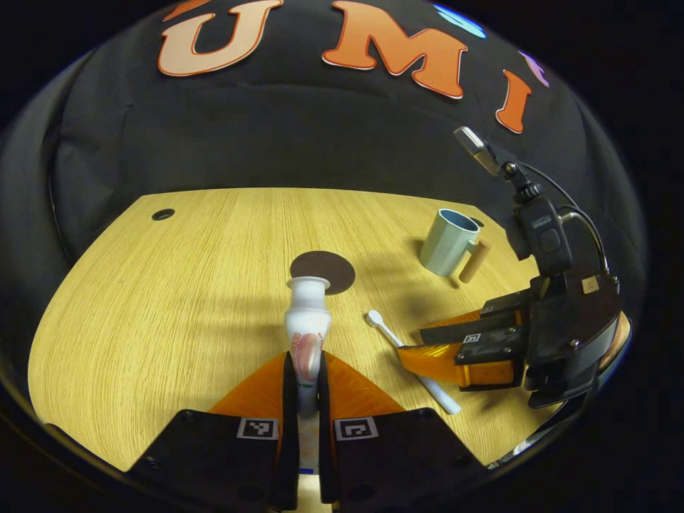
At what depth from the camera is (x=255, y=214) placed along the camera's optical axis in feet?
1.463

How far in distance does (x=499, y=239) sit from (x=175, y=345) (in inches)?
32.48

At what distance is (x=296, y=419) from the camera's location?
0.068m

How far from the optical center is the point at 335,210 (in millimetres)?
518

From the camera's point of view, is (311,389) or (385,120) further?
(385,120)

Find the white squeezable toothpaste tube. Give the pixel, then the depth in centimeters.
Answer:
(306,320), 12.9 centimeters

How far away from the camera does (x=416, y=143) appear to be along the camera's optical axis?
521 millimetres

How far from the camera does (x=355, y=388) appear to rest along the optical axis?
97 mm

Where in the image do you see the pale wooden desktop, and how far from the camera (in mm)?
(170, 299), 238 mm

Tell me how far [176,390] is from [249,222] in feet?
1.174

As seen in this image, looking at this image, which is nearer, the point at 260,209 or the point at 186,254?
the point at 186,254

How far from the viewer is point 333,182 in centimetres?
58.0

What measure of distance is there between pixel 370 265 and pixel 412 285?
0.079m

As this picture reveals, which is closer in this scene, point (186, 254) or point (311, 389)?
point (311, 389)

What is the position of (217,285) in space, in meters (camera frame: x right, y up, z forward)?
(-0.170, -0.045, 0.278)

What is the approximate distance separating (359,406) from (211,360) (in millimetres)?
190

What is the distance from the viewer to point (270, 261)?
1.114ft

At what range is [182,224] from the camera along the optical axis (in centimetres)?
37.7

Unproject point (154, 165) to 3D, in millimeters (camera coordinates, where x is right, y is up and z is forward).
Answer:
(-469, 280, 395)
